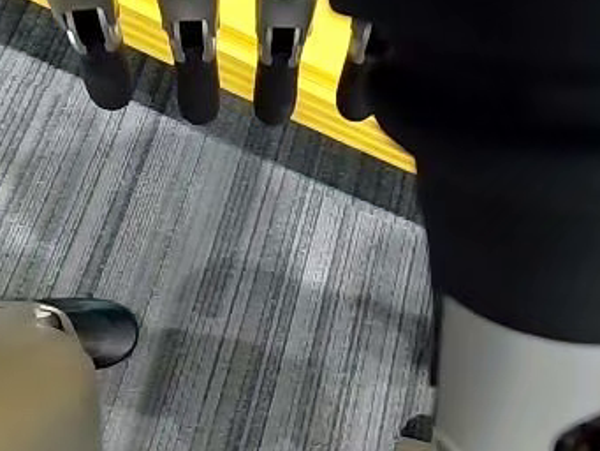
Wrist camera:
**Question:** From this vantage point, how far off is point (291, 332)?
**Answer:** That's 57.1 cm.

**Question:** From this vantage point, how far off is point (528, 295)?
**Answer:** I'd say 8.0 cm.

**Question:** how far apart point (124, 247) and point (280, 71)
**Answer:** Approximately 43.0 cm.

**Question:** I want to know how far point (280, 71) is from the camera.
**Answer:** The camera is 14.9 cm from point (280, 71).

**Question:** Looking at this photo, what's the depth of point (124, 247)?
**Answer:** Around 53.5 cm.

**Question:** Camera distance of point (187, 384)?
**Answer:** Estimated at 52.6 cm.

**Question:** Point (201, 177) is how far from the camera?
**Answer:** Around 58.0 cm.

